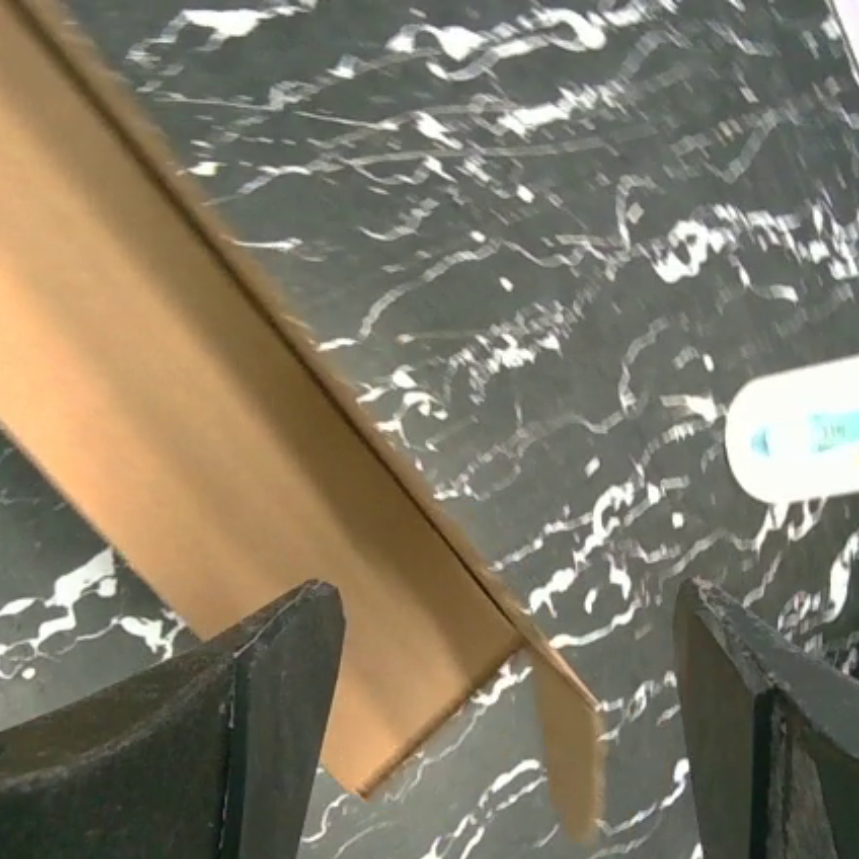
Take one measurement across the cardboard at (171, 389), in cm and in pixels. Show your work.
Real span ≈ 6.5 cm
Edge pixels: (63, 491), (272, 294)
Apparent span = √((272 - 63)² + (491 - 294)²) = 287 px
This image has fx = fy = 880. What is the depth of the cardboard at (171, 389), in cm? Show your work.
Distance = focal length × real span / apparent span = 880 × 6.5 / 287 = 19.9 cm
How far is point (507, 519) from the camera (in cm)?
43.7
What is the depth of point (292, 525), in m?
0.214
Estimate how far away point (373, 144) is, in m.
0.413
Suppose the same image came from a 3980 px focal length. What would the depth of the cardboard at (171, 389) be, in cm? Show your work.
Distance = focal length × real span / apparent span = 3980 × 6.5 / 287 = 90.1 cm
